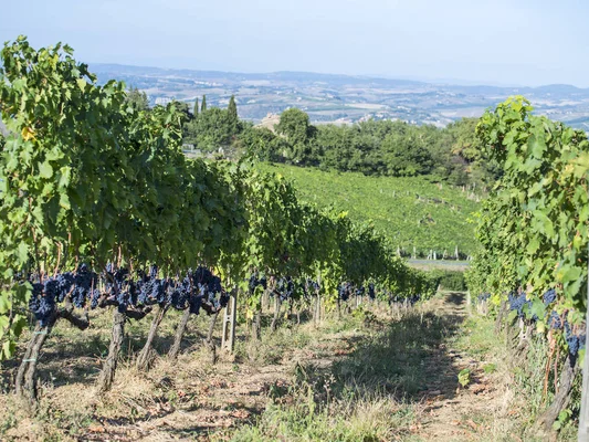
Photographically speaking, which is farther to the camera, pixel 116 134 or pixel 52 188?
pixel 116 134

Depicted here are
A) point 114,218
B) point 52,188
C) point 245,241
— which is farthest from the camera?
point 245,241

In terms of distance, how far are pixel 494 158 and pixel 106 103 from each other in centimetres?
493

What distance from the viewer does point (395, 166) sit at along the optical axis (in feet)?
260

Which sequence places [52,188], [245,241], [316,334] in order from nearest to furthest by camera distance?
[52,188] < [245,241] < [316,334]

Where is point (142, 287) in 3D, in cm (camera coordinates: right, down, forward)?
(-167, 73, 770)

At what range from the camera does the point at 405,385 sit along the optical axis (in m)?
9.37

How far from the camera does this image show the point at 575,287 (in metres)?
4.73

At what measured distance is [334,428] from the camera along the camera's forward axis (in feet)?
19.9

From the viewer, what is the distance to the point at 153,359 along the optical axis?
9377mm

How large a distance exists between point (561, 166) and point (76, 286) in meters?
4.23

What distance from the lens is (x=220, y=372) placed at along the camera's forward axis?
31.2 feet

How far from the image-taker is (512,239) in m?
7.68

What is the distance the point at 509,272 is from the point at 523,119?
444 cm

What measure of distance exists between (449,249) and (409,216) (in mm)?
6805

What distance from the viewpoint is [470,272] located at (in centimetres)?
2875

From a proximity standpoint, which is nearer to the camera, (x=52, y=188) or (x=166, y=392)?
(x=52, y=188)

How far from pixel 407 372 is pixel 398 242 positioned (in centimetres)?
4040

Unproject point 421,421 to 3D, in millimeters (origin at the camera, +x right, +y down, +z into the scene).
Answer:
(1316, 2078, 7299)

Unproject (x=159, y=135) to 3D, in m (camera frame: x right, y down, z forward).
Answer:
(-1.40, -0.89, 7.27)

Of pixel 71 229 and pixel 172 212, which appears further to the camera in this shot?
pixel 172 212

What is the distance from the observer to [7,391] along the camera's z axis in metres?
7.38

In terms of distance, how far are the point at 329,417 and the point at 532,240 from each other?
2.45 meters
